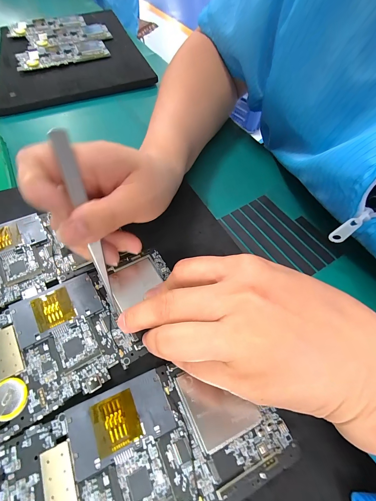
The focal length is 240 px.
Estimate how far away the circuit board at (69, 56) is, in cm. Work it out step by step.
Endpoints: (16, 62), (107, 49)
Actual size: about 16.3 cm
Size in the image = sqrt((107 - 16)^2 + (62 - 49)^2) = 92 px
Distance from the camera = focal length * actual size / size in the image = 240 * 16.3 / 92 = 42.5 cm
